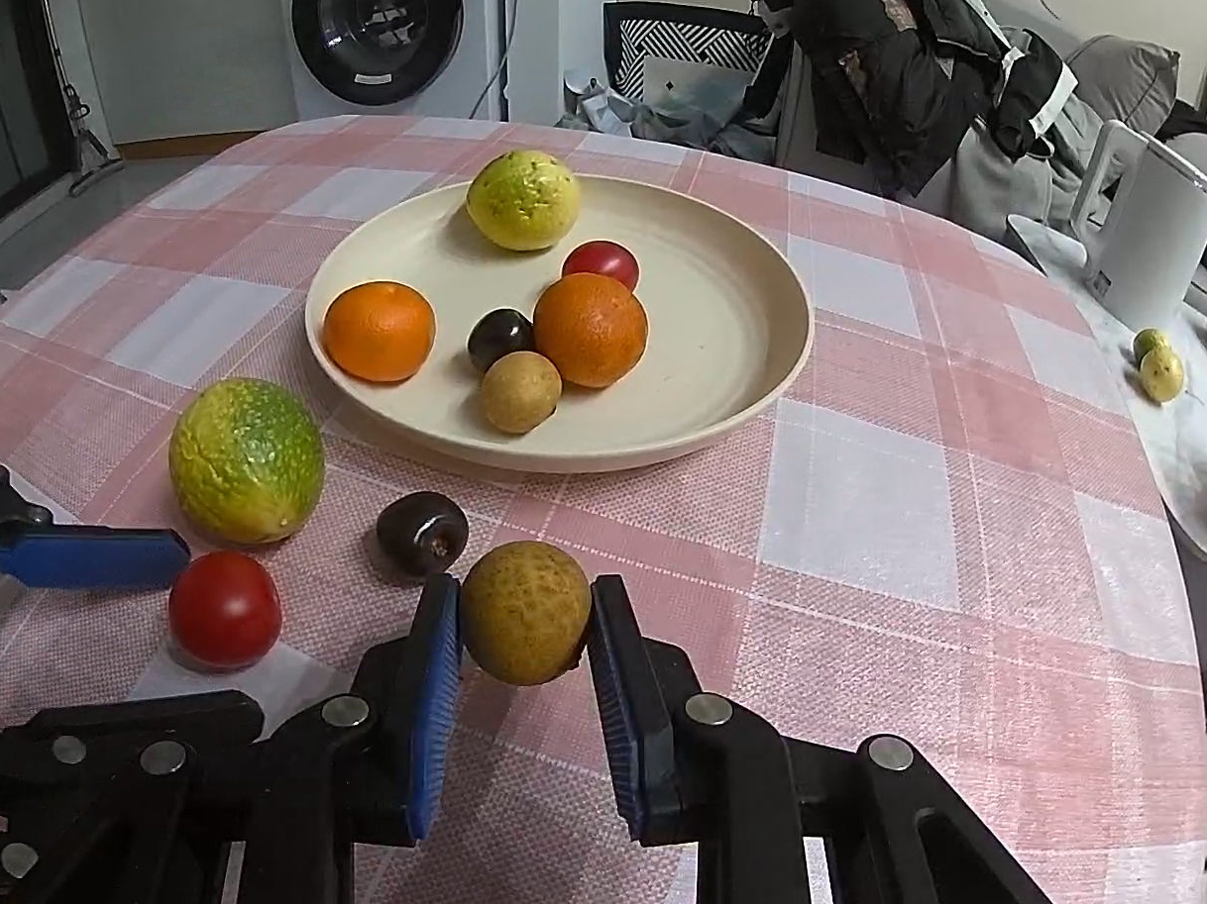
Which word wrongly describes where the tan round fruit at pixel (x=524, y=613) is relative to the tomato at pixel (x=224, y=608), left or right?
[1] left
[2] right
[1] left
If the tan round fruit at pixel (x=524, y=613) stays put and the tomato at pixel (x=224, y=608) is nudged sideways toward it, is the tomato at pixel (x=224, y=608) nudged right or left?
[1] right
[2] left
[1] right
